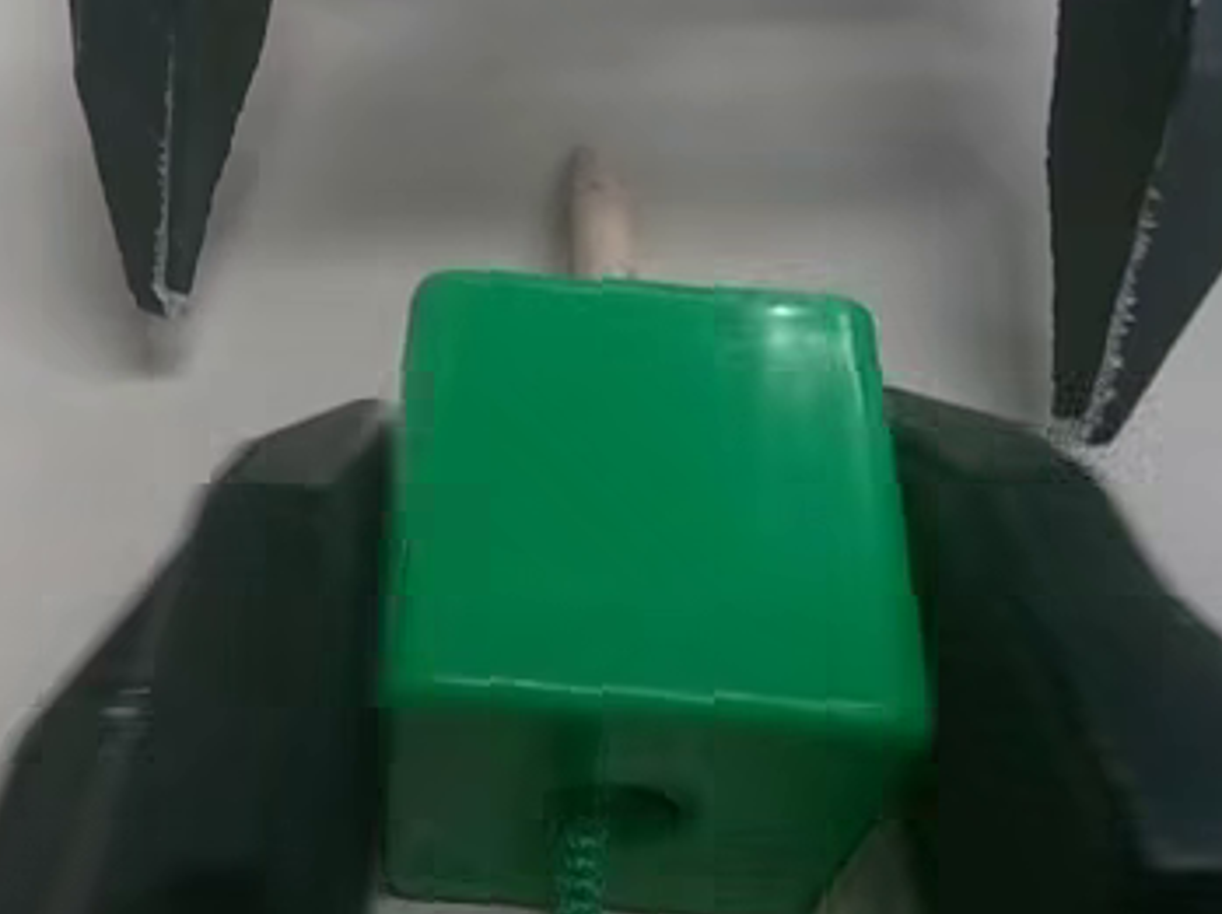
What's the actual width across the dark green block, in m? Roughly is fine. 0.03 m.
